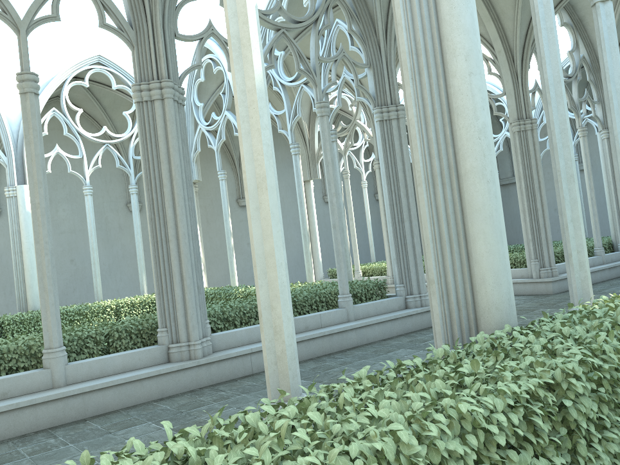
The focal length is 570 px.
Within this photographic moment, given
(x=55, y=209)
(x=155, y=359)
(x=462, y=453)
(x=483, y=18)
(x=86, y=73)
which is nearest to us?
(x=462, y=453)

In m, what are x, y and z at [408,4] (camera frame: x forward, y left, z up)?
(3.95, -0.68, 1.58)

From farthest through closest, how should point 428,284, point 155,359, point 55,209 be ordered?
point 55,209
point 155,359
point 428,284

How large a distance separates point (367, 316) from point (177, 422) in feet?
15.0

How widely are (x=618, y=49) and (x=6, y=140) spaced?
44.6 feet

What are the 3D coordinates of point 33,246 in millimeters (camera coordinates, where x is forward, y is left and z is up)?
(14119, 6901, -360)

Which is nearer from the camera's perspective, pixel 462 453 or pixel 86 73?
pixel 462 453

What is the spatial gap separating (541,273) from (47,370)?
10.7 metres

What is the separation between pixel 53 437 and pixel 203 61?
1208cm

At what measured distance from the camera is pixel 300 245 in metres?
25.0

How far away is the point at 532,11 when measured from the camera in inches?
208

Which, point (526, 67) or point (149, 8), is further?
point (526, 67)

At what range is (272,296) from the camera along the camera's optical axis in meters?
3.00

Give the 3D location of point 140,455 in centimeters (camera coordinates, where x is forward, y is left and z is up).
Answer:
(216, 65, -85)

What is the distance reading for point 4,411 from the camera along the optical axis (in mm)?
5916

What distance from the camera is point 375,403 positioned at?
2.75 m

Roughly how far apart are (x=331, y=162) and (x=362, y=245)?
18066 mm

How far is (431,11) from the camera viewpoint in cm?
396

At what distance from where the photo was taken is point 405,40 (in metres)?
3.95

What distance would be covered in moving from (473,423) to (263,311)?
1196 millimetres

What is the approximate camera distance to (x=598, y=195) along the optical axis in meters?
24.7

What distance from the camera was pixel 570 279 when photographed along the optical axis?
17.0 feet

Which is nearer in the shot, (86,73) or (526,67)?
(526,67)
